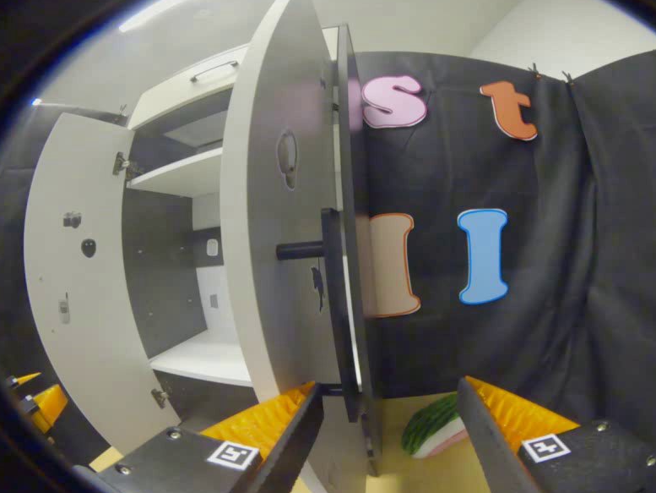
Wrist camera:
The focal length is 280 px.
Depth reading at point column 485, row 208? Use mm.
608 millimeters
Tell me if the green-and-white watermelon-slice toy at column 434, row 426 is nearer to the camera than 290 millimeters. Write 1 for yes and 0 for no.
0
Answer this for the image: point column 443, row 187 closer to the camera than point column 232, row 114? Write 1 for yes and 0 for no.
0
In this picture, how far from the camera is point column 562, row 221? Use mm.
529 millimeters
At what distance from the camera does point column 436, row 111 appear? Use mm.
626 millimeters
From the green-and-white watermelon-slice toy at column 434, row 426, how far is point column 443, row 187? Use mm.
692 millimeters
